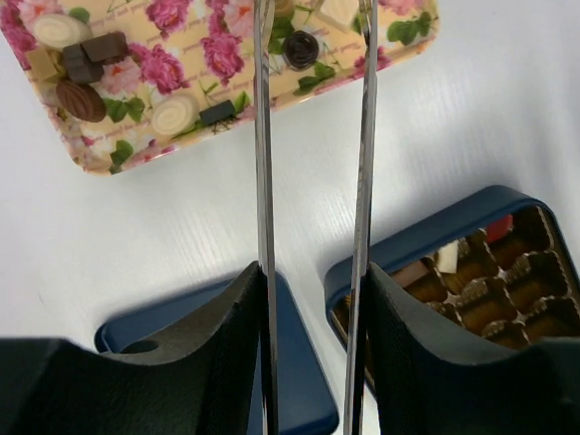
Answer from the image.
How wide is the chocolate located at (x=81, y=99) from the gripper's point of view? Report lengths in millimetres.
around 25 millimetres
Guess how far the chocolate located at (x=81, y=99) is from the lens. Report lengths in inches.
around 11.3 inches
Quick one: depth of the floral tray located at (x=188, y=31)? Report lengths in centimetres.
around 28.8 centimetres
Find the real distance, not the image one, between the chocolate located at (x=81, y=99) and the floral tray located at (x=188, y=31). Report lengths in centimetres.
around 9.3 centimetres
